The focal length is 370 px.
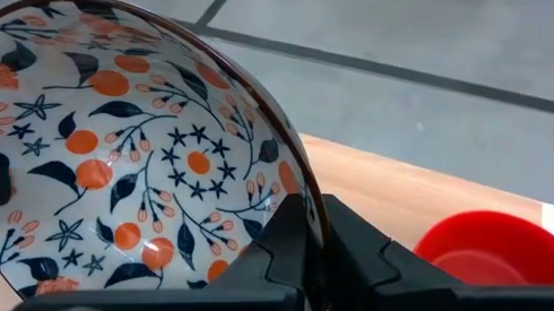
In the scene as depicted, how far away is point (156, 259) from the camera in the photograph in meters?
0.152

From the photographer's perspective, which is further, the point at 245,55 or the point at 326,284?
the point at 245,55

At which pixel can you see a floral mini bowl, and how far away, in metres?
(121, 143), 0.148 metres

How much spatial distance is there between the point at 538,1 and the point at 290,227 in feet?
8.342

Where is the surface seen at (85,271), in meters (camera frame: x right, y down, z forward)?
(-0.078, 0.047, 0.150)

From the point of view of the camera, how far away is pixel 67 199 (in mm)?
151

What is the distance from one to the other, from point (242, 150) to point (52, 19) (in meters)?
0.072

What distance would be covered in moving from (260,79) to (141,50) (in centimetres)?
176.1

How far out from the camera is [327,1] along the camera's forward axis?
7.044ft

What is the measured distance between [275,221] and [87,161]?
0.100 m

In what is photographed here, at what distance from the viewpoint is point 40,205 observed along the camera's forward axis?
0.149m

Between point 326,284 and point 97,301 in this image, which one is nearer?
point 97,301

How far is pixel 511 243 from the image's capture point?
26.0cm

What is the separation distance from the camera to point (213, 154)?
140mm

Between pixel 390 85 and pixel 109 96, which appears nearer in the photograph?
pixel 109 96

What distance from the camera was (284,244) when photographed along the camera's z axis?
7.3cm

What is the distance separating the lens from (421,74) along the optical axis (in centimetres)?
177.1

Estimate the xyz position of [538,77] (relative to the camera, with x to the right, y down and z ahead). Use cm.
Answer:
(123.3, -36.8, 169.2)
